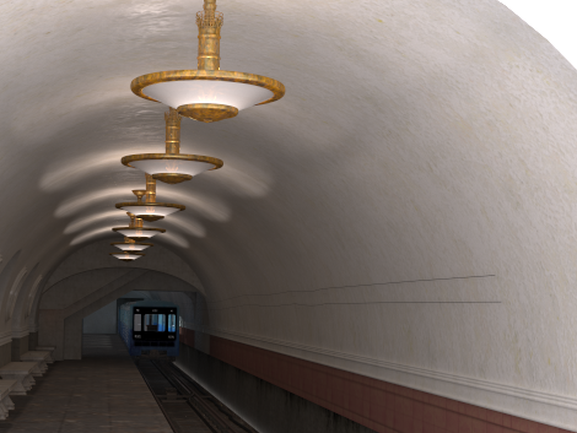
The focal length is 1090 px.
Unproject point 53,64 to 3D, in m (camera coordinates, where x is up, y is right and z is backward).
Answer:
(1.21, -1.88, -8.78)

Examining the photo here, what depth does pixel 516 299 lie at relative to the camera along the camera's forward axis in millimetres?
9099

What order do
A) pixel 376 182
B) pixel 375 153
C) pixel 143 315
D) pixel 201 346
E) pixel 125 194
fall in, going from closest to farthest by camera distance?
1. pixel 375 153
2. pixel 376 182
3. pixel 125 194
4. pixel 201 346
5. pixel 143 315

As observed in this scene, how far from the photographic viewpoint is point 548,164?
24.7 ft

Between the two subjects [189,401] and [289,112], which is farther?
[189,401]

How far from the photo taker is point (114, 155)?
15.3 metres

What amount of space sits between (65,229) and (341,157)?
14.1 meters

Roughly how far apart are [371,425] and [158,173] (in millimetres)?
5278

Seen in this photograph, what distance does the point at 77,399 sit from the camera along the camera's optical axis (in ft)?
68.6

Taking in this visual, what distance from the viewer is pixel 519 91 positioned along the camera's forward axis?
7.13 metres

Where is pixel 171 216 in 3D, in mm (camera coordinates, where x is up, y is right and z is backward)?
(-2, -2661, -24716)

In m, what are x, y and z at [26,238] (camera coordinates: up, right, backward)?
(-0.40, -4.77, -19.69)

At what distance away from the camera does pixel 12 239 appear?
17984 mm

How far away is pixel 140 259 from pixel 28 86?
2566cm

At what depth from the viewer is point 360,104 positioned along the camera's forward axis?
9.51 meters

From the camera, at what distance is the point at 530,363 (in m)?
8.95

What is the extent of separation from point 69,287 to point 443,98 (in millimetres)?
28195

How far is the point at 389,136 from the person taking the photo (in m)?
9.76

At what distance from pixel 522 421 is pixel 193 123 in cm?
559

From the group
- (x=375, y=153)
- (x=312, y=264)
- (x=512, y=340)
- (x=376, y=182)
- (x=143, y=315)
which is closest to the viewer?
(x=512, y=340)

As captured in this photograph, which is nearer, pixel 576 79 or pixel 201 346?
pixel 576 79

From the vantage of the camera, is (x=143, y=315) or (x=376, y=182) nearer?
(x=376, y=182)

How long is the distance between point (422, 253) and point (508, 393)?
221cm
